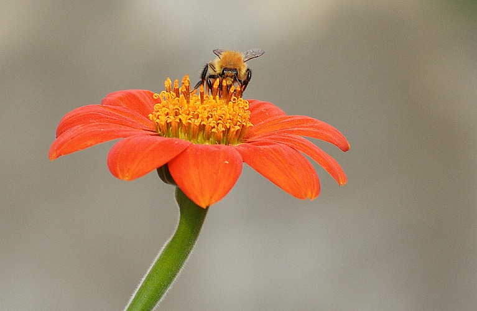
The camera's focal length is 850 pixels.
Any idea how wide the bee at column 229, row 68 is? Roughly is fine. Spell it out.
One centimetre
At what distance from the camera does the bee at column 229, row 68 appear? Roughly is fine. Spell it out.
Twenty centimetres
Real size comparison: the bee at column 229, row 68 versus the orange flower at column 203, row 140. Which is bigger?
The orange flower
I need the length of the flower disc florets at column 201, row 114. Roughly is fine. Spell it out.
Two centimetres
